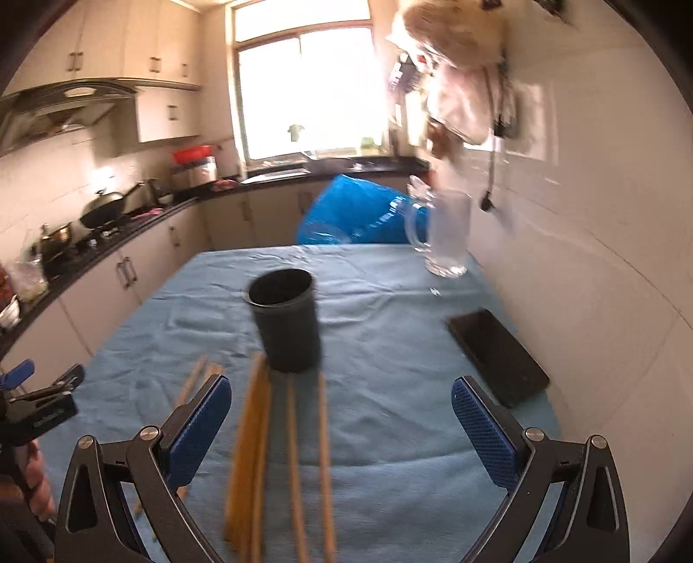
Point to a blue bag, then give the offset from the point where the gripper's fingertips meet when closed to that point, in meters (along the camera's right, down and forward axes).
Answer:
[355, 212], offset (0.043, -0.320, 0.707)

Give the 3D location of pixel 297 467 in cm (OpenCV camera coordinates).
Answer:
(-4.0, 15.3, 20.5)

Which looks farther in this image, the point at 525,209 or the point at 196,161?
the point at 196,161

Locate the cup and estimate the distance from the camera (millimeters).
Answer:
(288, 320), 264 millimeters

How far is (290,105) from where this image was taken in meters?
1.657

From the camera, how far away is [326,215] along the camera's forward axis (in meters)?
0.809

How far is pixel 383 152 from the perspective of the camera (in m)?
1.773

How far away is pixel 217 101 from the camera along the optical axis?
152.9cm

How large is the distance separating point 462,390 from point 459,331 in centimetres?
26.0

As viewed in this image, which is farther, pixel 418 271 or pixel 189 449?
pixel 418 271

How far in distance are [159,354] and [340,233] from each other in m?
0.650

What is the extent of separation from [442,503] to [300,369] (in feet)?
0.703

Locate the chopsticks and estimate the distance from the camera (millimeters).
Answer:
(260, 441), 226 millimeters

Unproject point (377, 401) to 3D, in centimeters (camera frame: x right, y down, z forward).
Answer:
(3.8, 10.7, 26.5)

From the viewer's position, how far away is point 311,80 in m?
1.523

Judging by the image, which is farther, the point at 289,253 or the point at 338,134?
the point at 338,134

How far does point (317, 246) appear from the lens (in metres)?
0.624

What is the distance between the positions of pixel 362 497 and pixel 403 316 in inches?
10.16

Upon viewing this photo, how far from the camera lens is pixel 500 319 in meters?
0.349

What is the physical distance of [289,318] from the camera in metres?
0.264

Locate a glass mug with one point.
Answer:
(446, 234)
